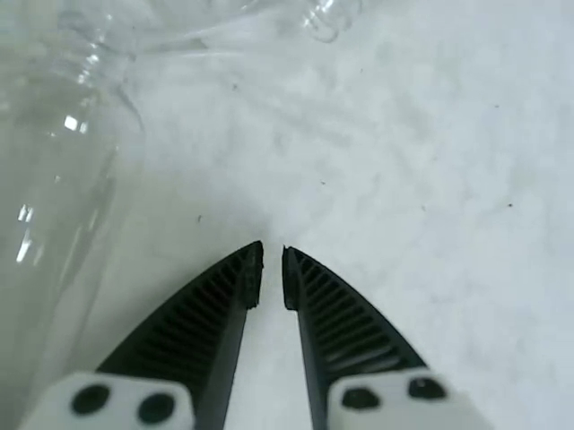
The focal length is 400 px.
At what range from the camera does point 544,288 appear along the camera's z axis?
6.14 inches

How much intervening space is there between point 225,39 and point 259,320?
9.4 cm

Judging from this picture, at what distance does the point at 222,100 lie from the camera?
0.134 metres

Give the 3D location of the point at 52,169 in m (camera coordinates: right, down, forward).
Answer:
(-0.074, -0.014, 0.123)

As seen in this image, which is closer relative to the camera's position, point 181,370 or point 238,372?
point 181,370

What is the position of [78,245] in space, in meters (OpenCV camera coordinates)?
(-0.067, 0.009, 0.125)

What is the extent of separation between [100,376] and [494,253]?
13.5cm

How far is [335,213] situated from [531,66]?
0.098 m

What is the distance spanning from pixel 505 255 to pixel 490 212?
0.017m

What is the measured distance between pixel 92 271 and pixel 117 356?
50 mm

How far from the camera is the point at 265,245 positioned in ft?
0.443

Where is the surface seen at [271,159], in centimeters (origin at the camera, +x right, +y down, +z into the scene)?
(-0.8, -1.9, 13.6)

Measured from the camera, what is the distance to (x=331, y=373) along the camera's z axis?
0.275 ft

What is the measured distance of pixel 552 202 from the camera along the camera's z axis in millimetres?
157

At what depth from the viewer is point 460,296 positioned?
0.149m

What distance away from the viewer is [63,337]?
124 mm

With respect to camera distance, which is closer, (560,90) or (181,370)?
(181,370)

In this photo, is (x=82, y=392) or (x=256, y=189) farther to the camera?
(x=256, y=189)

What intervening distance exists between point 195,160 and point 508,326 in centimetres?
12.9

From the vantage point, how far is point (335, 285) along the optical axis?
111 millimetres

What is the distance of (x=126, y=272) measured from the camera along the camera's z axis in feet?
0.418
